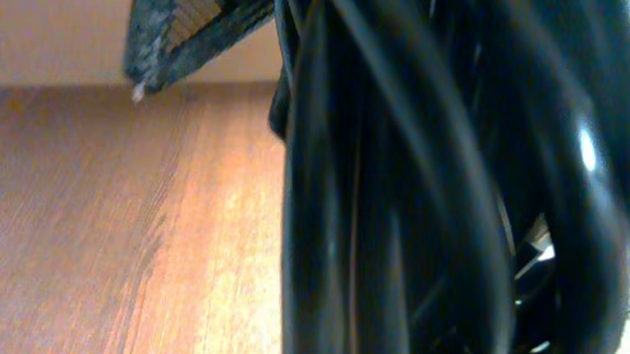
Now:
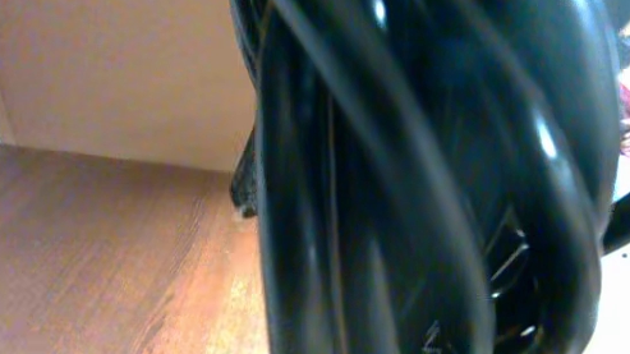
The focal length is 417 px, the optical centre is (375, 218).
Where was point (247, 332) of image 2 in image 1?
[246, 242]
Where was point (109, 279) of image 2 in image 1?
[97, 207]
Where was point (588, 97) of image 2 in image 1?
moved
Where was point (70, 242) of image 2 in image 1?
[51, 175]
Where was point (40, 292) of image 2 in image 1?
[29, 228]
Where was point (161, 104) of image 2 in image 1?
[114, 10]
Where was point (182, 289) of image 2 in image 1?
[174, 208]
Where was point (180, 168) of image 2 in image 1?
hidden
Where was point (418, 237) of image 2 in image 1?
moved
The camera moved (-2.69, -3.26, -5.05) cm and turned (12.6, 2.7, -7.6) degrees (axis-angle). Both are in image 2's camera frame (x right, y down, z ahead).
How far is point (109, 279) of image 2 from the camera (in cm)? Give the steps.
Same point in image 1: (97, 207)
Lens distortion: small
Corrected for the turn = (97, 207) rotated by (-12.6, -2.7, 7.6) degrees = (63, 261)
Disparity in x = 63 − 109 = -46 px
Pixels from centre = 63 − 375 = -312 px
Depth = (focal length × move right − pixels from centre × move ahead) ÷ disparity = (417 × (-2.69) − (-312) × (-5.05)) ÷ (-46) = (-1121.73 − 1575.6) ÷ (-46) = -2697.33 ÷ (-46) = 58.6 cm
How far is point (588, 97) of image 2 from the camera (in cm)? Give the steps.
Same point in image 1: it moved, so can't triangulate
Estimated depth ≈ 6.7 cm
